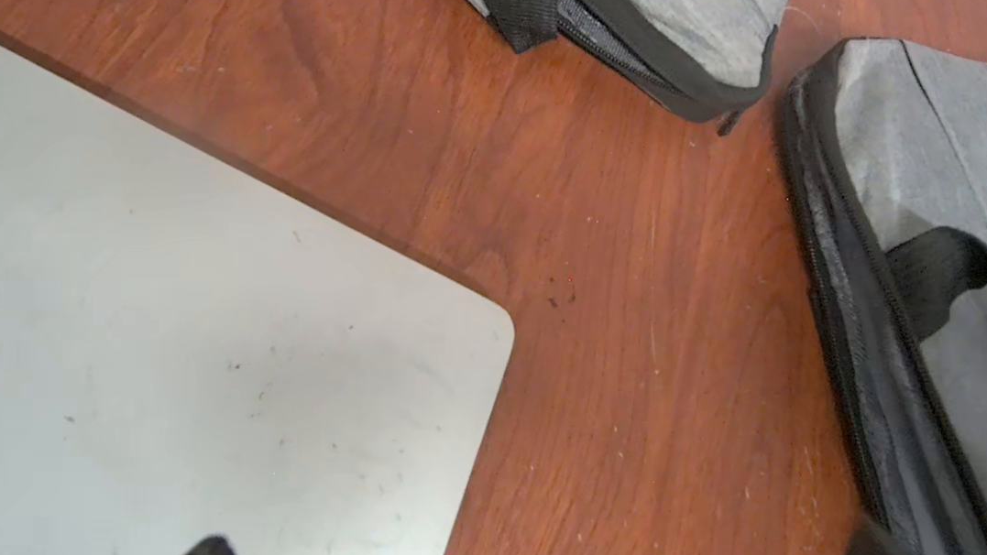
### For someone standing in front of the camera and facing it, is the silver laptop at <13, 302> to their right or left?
Right.

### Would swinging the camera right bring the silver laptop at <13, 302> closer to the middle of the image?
No.

